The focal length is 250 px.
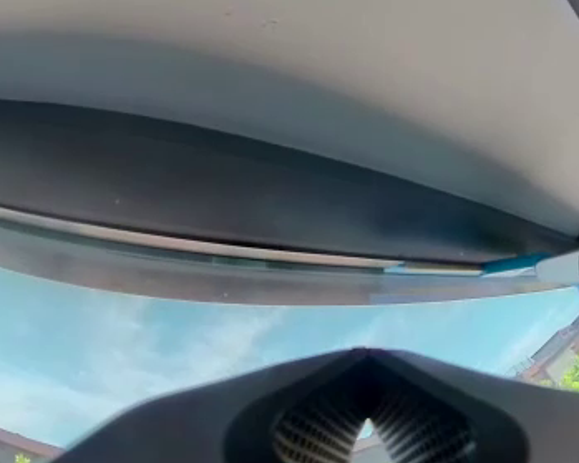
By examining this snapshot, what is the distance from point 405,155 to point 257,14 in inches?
6.84

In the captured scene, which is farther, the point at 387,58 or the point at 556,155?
the point at 556,155

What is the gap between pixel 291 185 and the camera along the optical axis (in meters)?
0.197

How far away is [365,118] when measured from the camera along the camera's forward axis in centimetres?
19.3

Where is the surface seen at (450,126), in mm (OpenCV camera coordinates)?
(154, -106, 200)

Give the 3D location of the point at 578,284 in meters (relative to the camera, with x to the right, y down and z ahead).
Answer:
(0.254, 0.053, 0.129)

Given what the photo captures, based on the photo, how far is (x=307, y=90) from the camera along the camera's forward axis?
0.584ft

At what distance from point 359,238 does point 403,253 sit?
0.053m

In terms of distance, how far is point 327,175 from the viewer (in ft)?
0.689

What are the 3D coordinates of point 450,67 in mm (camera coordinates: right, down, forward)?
(134, -148, 164)

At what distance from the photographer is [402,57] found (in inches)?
6.37

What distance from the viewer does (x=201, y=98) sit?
176 millimetres

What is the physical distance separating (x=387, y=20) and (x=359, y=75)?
4.9 centimetres

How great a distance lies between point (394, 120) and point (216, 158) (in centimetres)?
15.1

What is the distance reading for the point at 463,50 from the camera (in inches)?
6.07

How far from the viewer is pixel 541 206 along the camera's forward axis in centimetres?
28.5

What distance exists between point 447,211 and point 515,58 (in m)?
0.186

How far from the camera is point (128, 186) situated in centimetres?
17.5

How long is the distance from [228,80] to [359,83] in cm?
10.0
